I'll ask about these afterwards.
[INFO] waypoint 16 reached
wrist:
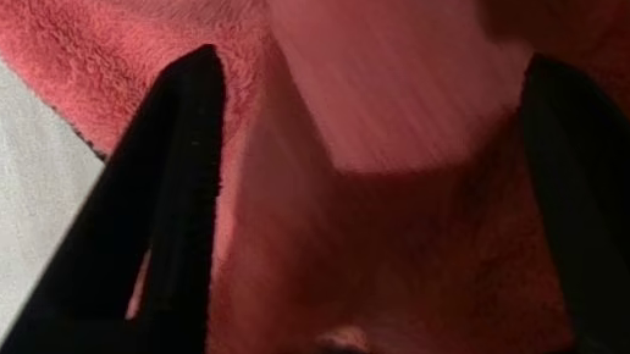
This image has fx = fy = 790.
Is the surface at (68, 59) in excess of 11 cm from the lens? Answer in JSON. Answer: {"answer": true}
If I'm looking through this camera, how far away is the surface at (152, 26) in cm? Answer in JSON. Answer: {"answer_cm": 15.5}
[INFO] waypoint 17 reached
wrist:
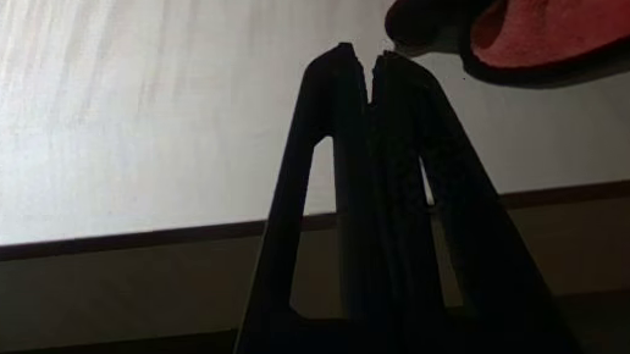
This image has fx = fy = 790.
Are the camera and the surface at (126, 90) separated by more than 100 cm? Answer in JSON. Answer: {"answer": false}
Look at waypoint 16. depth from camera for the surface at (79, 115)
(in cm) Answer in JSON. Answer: {"answer_cm": 17.0}
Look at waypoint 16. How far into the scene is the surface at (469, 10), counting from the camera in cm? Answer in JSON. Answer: {"answer_cm": 13.4}
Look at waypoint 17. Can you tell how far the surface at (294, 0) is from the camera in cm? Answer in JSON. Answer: {"answer_cm": 47.9}
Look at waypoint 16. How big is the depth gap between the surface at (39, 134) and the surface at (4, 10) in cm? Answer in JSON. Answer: {"answer_cm": 2.7}
